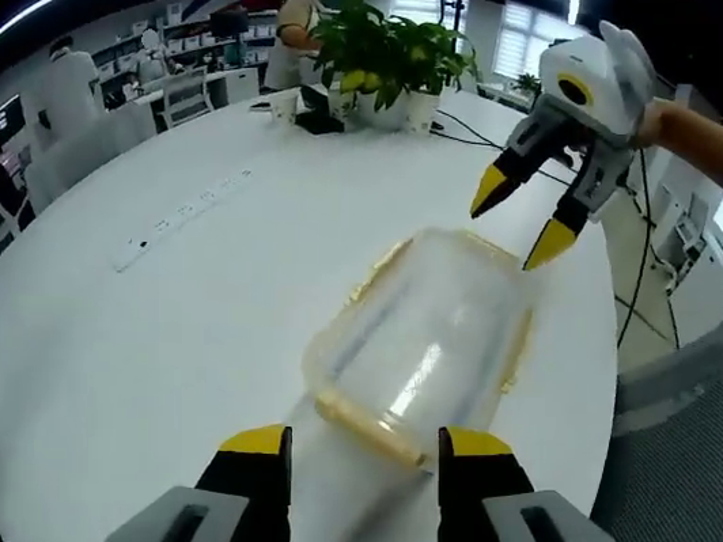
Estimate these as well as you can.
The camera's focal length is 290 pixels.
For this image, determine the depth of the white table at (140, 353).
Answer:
20.3 centimetres.
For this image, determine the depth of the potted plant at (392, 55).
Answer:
47.2 centimetres.
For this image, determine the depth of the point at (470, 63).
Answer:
49.7 centimetres.
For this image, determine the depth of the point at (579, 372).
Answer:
22.1 centimetres.
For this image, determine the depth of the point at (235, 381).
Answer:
20.1 centimetres.
